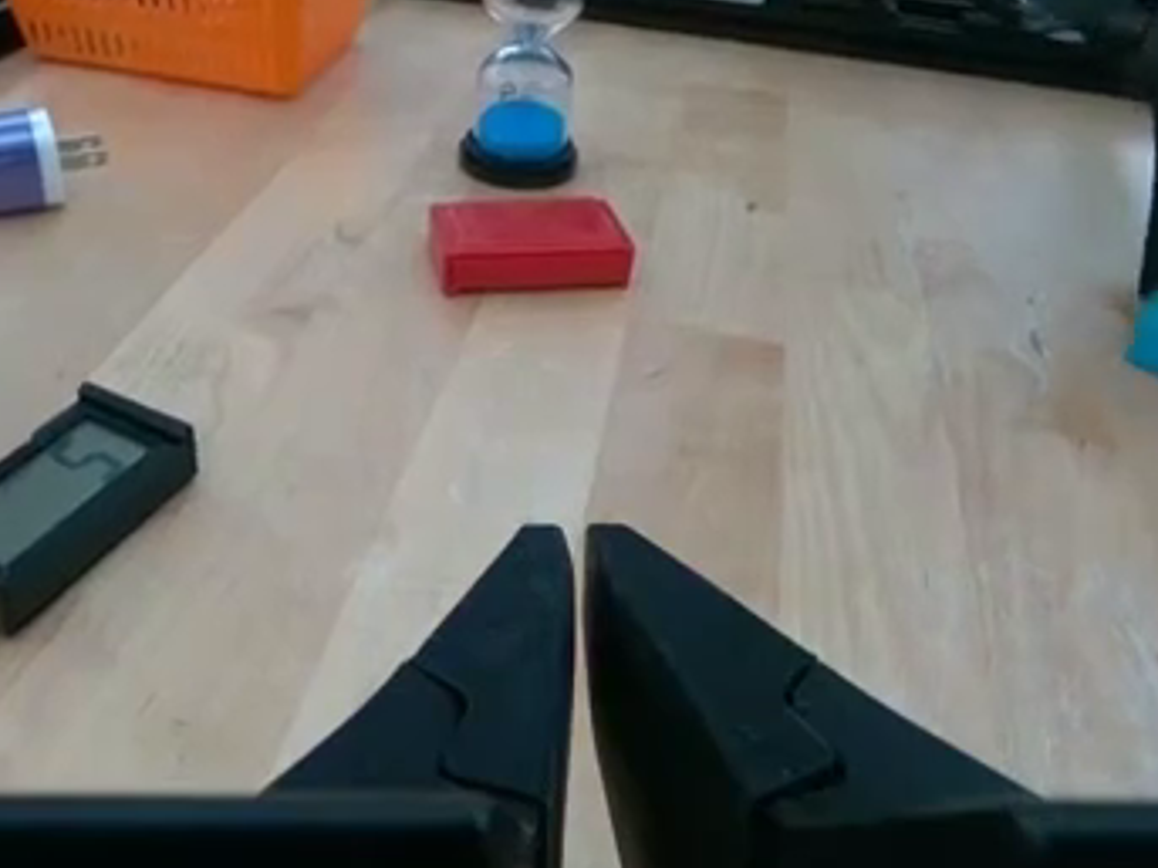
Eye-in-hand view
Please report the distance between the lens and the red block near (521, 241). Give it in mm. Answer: 349 mm
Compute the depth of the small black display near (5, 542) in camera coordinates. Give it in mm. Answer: 234 mm
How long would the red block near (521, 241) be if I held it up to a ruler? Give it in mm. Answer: 64 mm
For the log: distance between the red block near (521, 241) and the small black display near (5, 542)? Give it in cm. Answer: 18.1 cm
